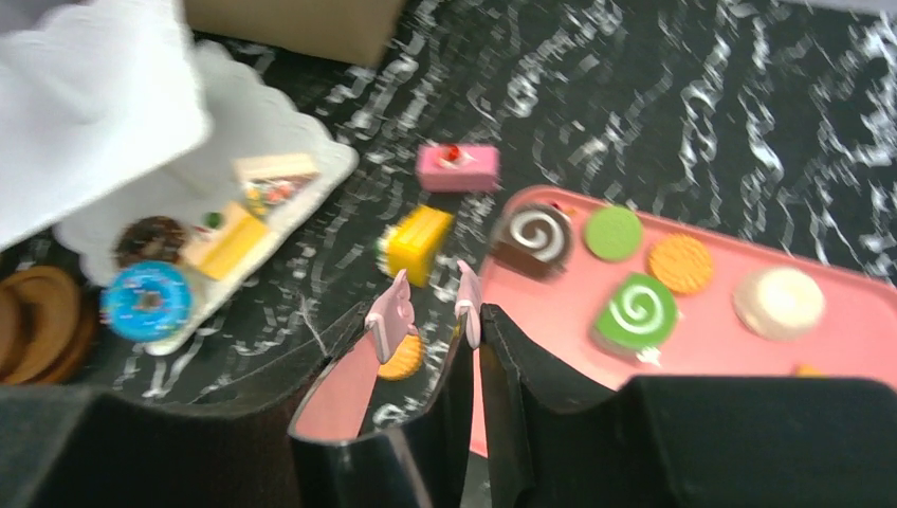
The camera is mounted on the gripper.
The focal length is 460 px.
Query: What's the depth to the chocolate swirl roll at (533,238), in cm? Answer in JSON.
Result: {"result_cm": 34.6}
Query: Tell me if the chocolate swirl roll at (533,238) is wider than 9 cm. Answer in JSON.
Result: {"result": false}
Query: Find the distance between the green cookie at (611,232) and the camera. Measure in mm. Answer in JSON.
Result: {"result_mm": 368}
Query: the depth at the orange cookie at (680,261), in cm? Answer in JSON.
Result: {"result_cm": 35.4}
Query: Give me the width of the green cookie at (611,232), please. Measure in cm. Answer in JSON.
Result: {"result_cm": 4.5}
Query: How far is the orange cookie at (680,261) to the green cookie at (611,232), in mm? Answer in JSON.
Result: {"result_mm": 56}
